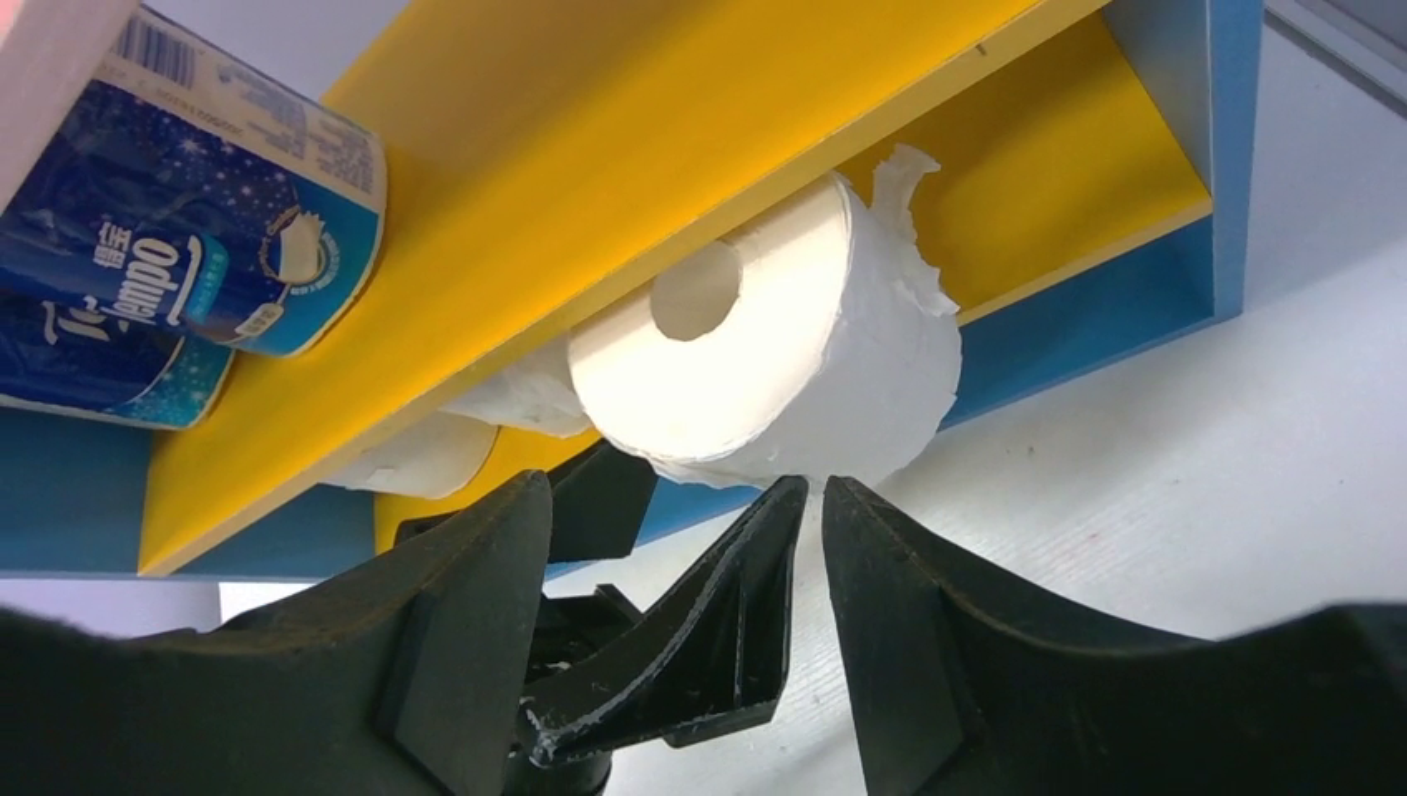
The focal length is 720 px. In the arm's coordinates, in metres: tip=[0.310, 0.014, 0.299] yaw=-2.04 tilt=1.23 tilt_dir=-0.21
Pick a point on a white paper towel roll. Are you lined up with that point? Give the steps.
White paper towel roll: at (769, 372)
Going straight down, the gripper lands at: (745, 498)
Gap right in the image: about -0.009 m (measured in the arm's xy plane; from this camera angle, the point appears right of the landing spot)
Gap up in the image: about 0.040 m
Image right, in the arm's axes = (cos(yaw), sin(yaw)) = (cos(-2.04), sin(-2.04)) = (-0.452, -0.892)
Image up, in the arm's axes = (-sin(yaw), cos(yaw)) = (0.892, -0.452)
Move = gap right * image right + gap up * image up = -0.009 * (-0.452, -0.892) + 0.040 * (0.892, -0.452) = (0.040, -0.010) m
New position = tip + move = (0.310, 0.014) + (0.040, -0.010) = (0.350, 0.004) m
Distance to move = sqrt(0.040^2 + (-0.010)^2) = 0.041 m
Lined up (within 0.02 m)? 0.041 >= 0.02, so no
